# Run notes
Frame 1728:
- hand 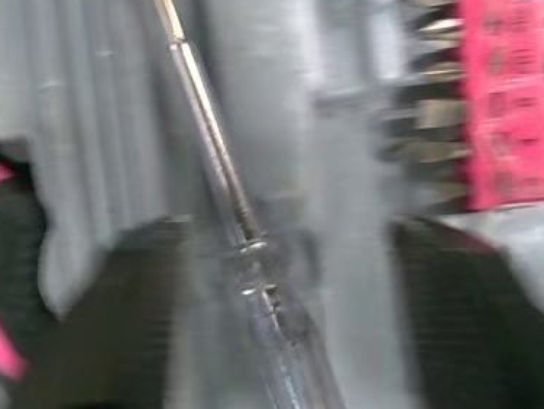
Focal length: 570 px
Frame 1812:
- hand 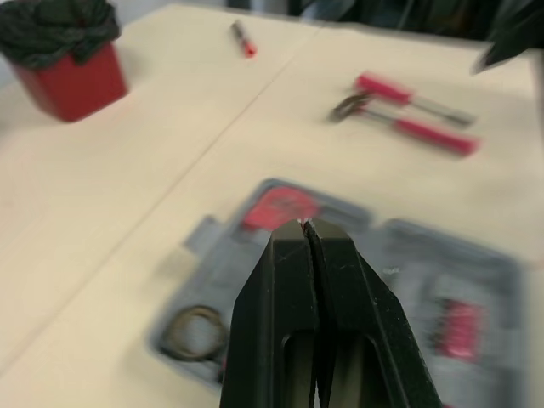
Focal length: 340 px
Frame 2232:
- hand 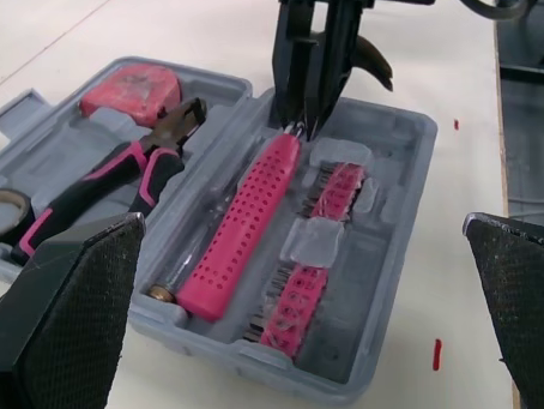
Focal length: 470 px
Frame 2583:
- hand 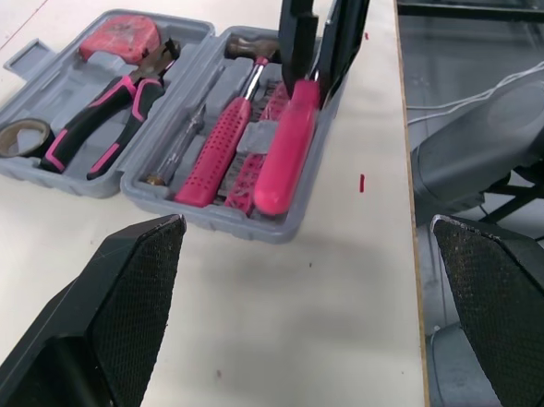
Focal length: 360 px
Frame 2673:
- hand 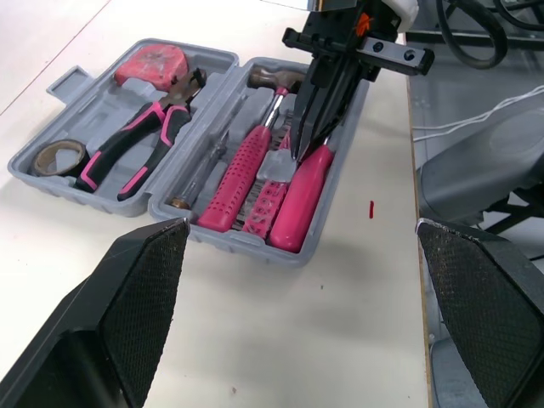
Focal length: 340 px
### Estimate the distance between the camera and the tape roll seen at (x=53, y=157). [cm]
Seen from the camera, the tape roll seen at (x=53, y=157) lies at a depth of 27.0 centimeters.

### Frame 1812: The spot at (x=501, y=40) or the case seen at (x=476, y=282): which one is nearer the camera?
Looking at the spot at (x=501, y=40) and the case seen at (x=476, y=282), what sits nearer the lens is the spot at (x=501, y=40).

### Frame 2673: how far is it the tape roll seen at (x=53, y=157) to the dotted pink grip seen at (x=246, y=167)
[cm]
The segment joining the tape roll seen at (x=53, y=157) and the dotted pink grip seen at (x=246, y=167) has a length of 15.9 centimeters.

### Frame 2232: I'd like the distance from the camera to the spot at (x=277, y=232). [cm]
Seen from the camera, the spot at (x=277, y=232) lies at a depth of 25.4 centimeters.

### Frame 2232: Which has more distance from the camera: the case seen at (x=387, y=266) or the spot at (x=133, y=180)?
Comparing the spot at (x=133, y=180) with the case seen at (x=387, y=266), the object at greater depth is the spot at (x=133, y=180).

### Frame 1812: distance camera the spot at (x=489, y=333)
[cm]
From the look of it, the spot at (x=489, y=333) is 24.3 centimeters from the camera.

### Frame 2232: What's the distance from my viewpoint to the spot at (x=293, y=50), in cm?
The image puts the spot at (x=293, y=50) at a depth of 25.2 centimeters.

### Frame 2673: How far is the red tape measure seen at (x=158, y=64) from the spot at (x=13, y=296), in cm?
A string stretched from the red tape measure seen at (x=158, y=64) to the spot at (x=13, y=296) would measure 23.0 centimeters.

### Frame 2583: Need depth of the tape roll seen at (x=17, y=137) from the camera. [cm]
From where the picture was taken, the tape roll seen at (x=17, y=137) is about 26.8 centimeters away.

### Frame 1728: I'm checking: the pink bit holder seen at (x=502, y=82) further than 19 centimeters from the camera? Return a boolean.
False

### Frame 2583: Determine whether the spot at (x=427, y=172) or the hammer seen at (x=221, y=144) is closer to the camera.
In the depth comparison of the spot at (x=427, y=172) and the hammer seen at (x=221, y=144), the closer one is the hammer seen at (x=221, y=144).

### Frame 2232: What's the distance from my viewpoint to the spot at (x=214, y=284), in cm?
The camera sees the spot at (x=214, y=284) at a depth of 21.6 centimeters.

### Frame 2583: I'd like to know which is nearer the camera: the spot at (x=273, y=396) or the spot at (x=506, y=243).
Of the spot at (x=273, y=396) and the spot at (x=506, y=243), the camera is closer to the spot at (x=506, y=243).

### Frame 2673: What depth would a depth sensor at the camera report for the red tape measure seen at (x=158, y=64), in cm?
The camera depth at the red tape measure seen at (x=158, y=64) is 32.4 centimeters.

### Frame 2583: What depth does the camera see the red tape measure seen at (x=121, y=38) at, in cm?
Seen from the camera, the red tape measure seen at (x=121, y=38) lies at a depth of 32.1 centimeters.

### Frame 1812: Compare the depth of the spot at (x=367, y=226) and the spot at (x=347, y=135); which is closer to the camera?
Of the spot at (x=367, y=226) and the spot at (x=347, y=135), the camera is closer to the spot at (x=367, y=226).

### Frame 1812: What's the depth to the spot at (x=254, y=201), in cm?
Relative to the camera, the spot at (x=254, y=201) sits at a depth of 32.2 centimeters.

